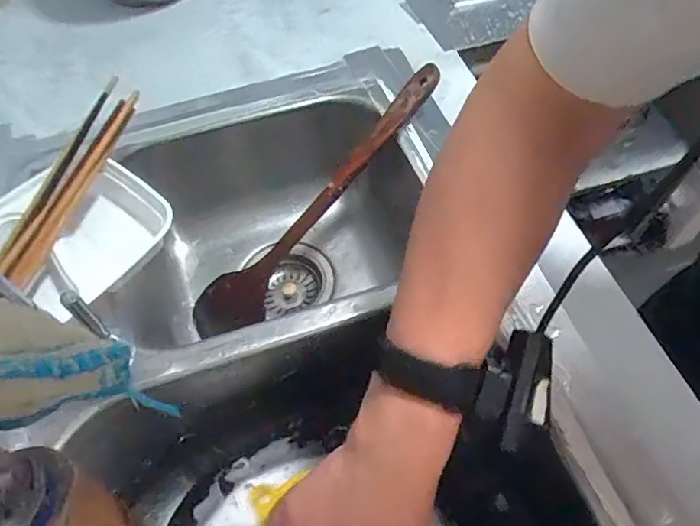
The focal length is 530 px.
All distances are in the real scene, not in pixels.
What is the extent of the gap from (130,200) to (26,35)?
1.212 feet

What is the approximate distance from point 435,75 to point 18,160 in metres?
0.471

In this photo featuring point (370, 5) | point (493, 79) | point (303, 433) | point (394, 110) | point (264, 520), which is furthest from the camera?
point (370, 5)

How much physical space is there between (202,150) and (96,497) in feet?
1.483

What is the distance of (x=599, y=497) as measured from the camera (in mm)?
362

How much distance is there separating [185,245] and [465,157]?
438 mm

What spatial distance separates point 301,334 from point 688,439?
30.0cm

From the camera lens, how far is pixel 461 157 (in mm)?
281

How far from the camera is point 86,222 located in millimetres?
492

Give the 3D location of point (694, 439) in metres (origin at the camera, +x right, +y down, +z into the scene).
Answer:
(0.250, 0.129, 0.383)

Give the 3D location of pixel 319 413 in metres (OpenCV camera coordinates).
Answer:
(-0.028, 0.135, 0.474)

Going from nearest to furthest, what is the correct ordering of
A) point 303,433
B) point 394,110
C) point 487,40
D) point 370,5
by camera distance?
point 303,433, point 394,110, point 487,40, point 370,5

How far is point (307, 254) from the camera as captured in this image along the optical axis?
0.651 metres

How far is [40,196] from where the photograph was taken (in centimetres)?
43.9

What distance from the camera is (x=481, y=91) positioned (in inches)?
11.19

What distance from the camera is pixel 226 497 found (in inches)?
18.82

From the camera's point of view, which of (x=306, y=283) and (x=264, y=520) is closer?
(x=264, y=520)

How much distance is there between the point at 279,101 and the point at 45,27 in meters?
0.354

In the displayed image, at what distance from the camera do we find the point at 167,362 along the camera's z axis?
415mm

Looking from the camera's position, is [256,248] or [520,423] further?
[256,248]

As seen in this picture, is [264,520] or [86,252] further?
[86,252]

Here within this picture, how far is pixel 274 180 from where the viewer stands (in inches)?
24.19

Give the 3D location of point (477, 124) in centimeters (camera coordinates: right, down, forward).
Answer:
(6.7, -7.4, 27.9)
